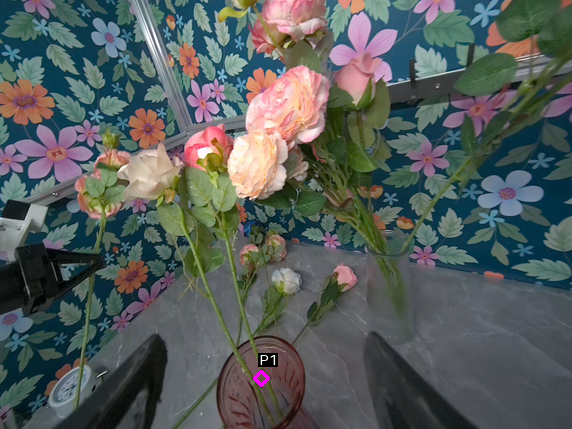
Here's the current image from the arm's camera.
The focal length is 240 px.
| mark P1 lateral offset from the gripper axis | 0.4cm right |
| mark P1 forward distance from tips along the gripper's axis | 11.0cm |
